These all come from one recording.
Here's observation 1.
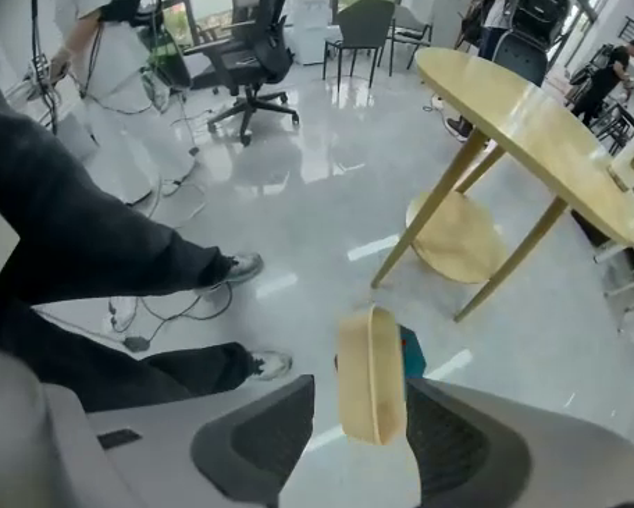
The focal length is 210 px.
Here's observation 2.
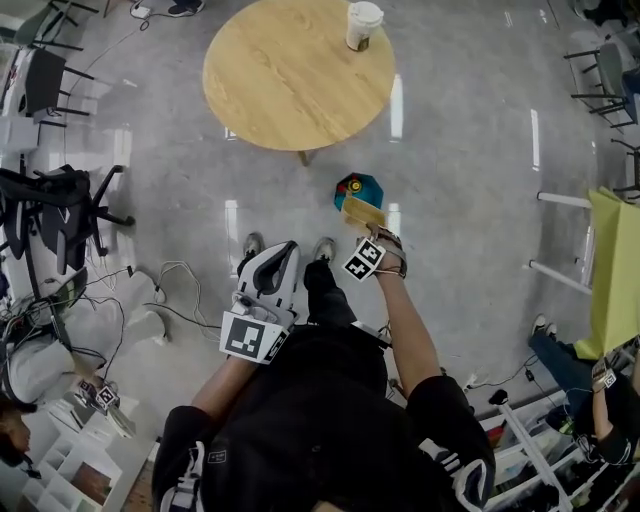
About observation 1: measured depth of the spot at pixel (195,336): 81 centimeters
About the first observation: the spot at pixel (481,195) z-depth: 106 centimeters
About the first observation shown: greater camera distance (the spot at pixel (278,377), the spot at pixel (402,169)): the spot at pixel (402,169)
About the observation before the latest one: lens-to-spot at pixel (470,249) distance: 58 centimeters
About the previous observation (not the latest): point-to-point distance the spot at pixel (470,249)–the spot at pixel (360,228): 50 centimeters
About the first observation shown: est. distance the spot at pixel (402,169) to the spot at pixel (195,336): 137 centimeters
